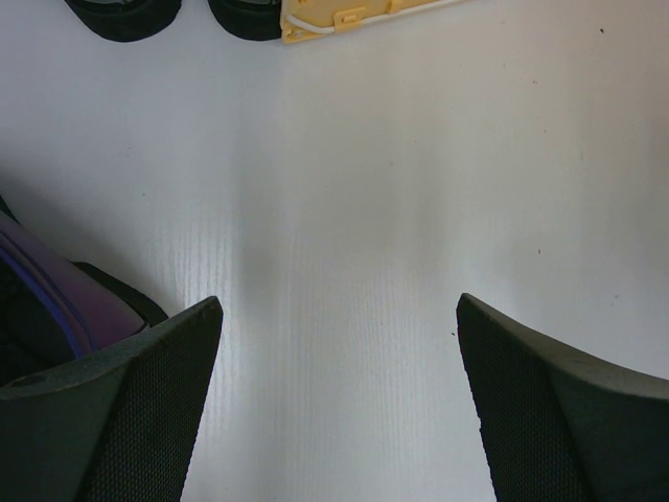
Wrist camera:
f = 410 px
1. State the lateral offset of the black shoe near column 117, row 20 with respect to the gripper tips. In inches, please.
left by 5.4 inches
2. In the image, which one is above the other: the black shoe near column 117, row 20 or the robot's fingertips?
the black shoe near column 117, row 20
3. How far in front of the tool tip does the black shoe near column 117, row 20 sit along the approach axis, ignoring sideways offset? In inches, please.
7.6 inches
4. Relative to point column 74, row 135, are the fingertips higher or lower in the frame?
lower
